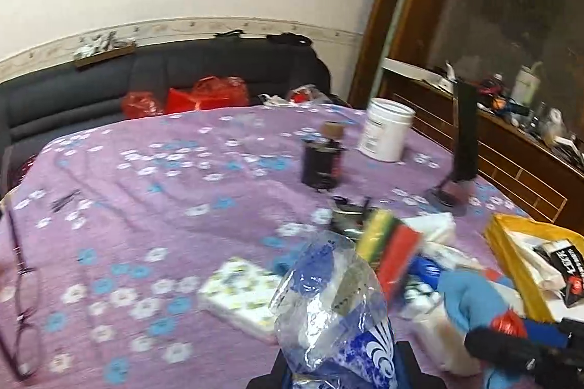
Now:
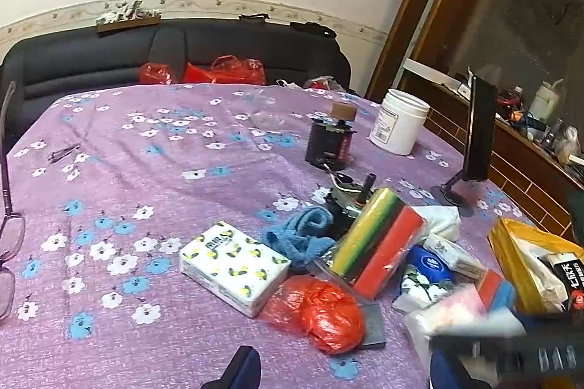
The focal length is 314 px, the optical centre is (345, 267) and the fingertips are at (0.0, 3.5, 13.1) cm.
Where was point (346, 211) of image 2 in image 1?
[348, 234]
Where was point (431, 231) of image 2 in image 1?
[428, 239]
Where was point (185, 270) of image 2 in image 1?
[206, 307]
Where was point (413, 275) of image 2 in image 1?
[415, 285]
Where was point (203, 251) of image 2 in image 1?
[222, 288]
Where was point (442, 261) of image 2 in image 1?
[441, 267]
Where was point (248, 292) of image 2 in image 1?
[268, 322]
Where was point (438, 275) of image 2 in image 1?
[438, 281]
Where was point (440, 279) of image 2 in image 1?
[440, 285]
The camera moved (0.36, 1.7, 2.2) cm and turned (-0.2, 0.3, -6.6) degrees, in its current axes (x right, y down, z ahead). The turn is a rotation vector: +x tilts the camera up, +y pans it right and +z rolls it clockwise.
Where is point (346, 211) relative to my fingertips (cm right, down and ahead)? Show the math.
Match in image 1: (348, 234)
Lens distortion: small
Corrected for the turn = (348, 234) rotated by (0.2, -0.3, 6.6) degrees = (350, 233)
Parallax in y = 233 - 211 = 22 px
Pixels from centre = 233 - 267 = -34 px
Depth = (focal length × move down - pixels from centre × move ahead) / parallax = (314 × 1.7 - (-34) × 2.2) / 22 = (533.8 - (-74.8)) / 22 = 608.6 / 22 = 27.7 cm
Right of the camera = (x - centre x) × depth / focal length = (346 - 345) × 27.7 / 314 = 0.1 cm
Down from the camera = (y - centre y) × depth / focal length = (211 - 267) × 27.7 / 314 = -4.9 cm
From the fingertips = (right, down, depth) - fingertips = (0.1, -4.9, 27.7) - (0.0, 3.5, 13.1) = (0.1, -8.4, 14.6) cm
Between the fingers? no
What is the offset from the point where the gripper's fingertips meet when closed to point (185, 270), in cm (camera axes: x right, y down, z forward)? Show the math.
Match in image 1: (206, 307)
Lens distortion: too large to triangulate
Depth by eye ≈ 22.0 cm
Right of the camera ≈ -12.4 cm
Down from the camera ≈ 0.2 cm
From the fingertips = (right, down, depth) - fingertips = (-12.4, 0.2, 22.0) - (0.0, 3.5, 13.1) = (-12.4, -3.3, 8.9) cm
Between the fingers? no
